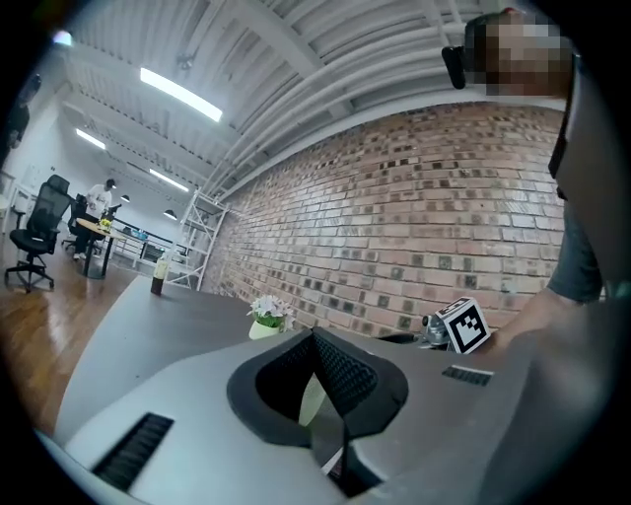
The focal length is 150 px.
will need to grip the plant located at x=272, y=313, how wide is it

~13.5 cm

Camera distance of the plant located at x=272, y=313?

~56.9 cm

